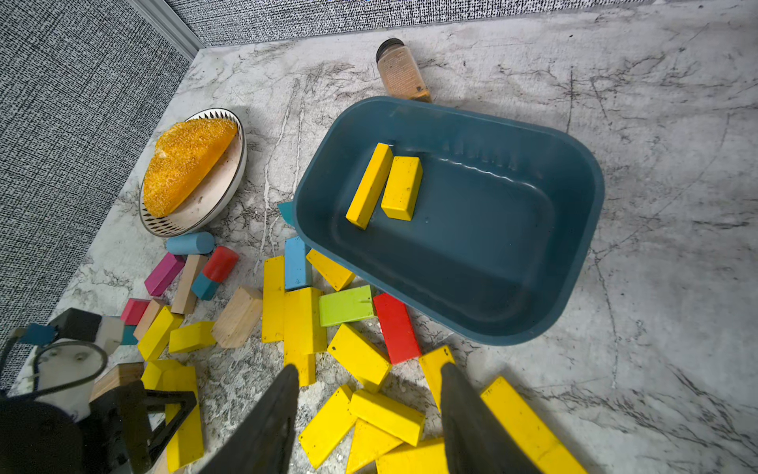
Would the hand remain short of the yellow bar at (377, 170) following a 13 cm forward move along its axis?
yes
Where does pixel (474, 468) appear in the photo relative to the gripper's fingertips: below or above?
below
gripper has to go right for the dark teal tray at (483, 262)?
yes
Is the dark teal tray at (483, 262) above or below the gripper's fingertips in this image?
above
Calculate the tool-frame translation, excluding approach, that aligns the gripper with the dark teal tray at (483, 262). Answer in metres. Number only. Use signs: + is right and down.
(0.107, 0.051)
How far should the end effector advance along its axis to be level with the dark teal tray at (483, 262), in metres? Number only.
0.153
